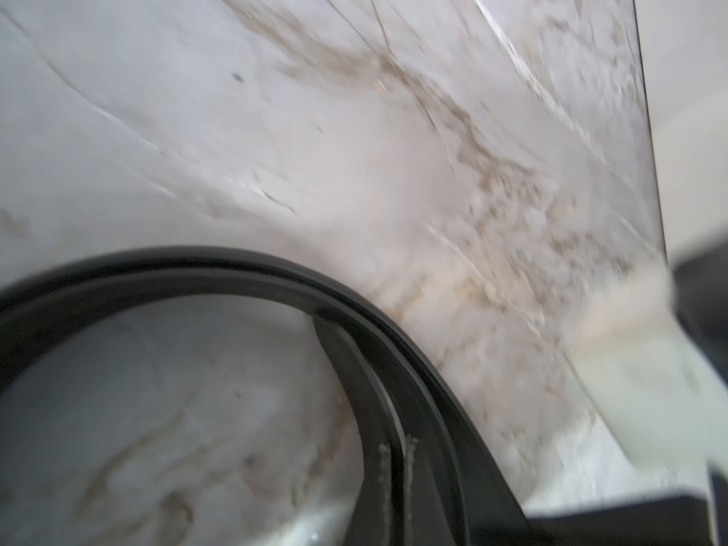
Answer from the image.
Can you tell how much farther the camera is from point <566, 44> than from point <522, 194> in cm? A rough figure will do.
4
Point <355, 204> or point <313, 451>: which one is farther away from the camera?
point <355, 204>
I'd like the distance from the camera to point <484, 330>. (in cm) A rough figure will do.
15
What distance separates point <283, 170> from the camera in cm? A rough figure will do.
13
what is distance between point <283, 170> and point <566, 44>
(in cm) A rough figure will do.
24
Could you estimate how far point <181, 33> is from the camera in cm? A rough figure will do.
12
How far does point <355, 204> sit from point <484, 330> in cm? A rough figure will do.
9
